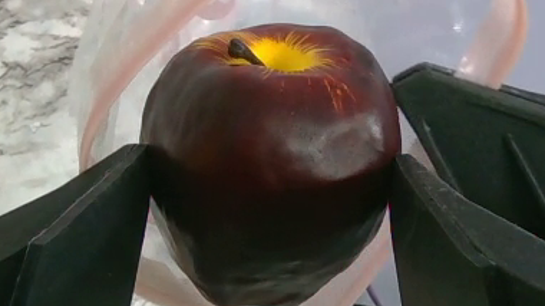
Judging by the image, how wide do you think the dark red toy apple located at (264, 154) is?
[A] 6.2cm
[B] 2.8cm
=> [A] 6.2cm
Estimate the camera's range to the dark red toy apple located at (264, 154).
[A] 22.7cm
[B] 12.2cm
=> [B] 12.2cm
